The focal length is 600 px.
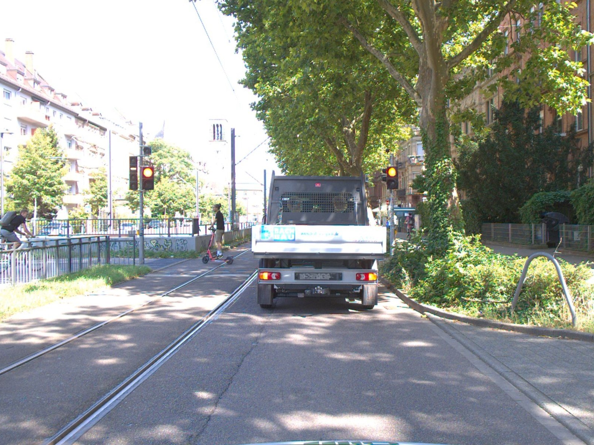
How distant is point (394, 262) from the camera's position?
1517 cm

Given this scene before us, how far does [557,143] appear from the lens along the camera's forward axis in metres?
28.6

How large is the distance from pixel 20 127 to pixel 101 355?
67574 mm

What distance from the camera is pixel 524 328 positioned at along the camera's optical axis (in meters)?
7.77

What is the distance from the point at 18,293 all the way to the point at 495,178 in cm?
2332

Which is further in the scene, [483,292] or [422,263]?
[422,263]

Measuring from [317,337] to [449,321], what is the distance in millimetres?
2232

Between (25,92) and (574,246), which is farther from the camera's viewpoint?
(25,92)

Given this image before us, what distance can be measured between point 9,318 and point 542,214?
22.8 m

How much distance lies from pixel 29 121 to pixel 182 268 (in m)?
57.8

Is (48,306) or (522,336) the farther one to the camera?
(48,306)

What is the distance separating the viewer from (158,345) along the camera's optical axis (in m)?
7.29

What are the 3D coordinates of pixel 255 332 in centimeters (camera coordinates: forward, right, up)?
(881, -61, -154)

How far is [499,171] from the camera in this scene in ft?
92.9

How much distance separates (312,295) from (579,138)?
77.1ft

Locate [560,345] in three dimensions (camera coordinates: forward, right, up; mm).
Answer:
(6862, 3059, -1359)

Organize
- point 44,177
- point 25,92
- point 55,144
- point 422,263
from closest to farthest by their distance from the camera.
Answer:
1. point 422,263
2. point 44,177
3. point 55,144
4. point 25,92

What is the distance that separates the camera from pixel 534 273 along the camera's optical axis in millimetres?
8764

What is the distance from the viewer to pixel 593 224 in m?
20.1

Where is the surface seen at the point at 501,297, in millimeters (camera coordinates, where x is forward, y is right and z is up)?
(9022, 3114, -1085)

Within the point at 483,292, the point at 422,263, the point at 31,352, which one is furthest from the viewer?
the point at 422,263

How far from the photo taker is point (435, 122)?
1451 centimetres

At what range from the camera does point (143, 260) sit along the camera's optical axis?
20344 millimetres
